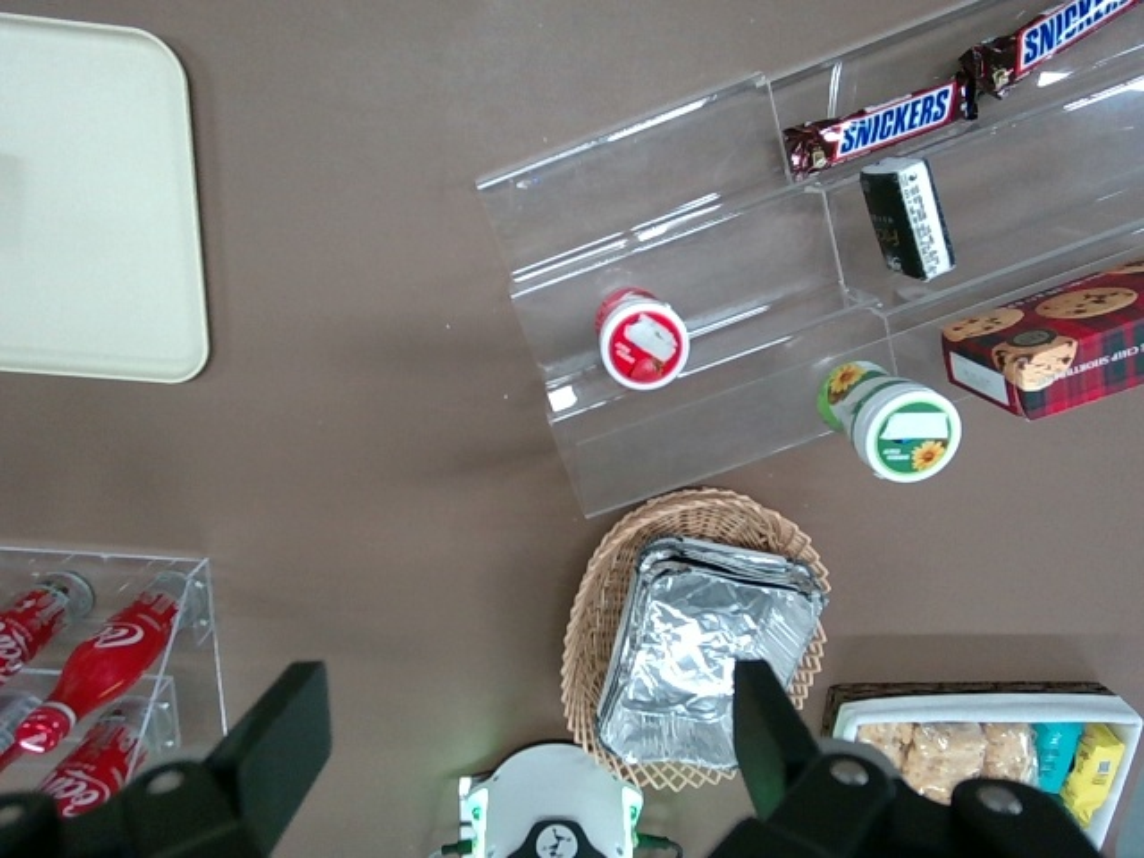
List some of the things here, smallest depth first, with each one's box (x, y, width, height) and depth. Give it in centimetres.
1. white plastic jar: [819, 361, 143, 122]; 37.6 cm
2. white plastic jar: [595, 288, 95, 103]; 41.4 cm
3. small black box: [860, 157, 95, 124]; 41.9 cm
4. chocolate bar: [783, 77, 189, 102]; 47.3 cm
5. silver foil package: [597, 538, 231, 231]; 56.6 cm
6. clear plastic organizer: [477, 0, 667, 515]; 57.3 cm
7. round wicker basket: [561, 488, 268, 304]; 61.8 cm

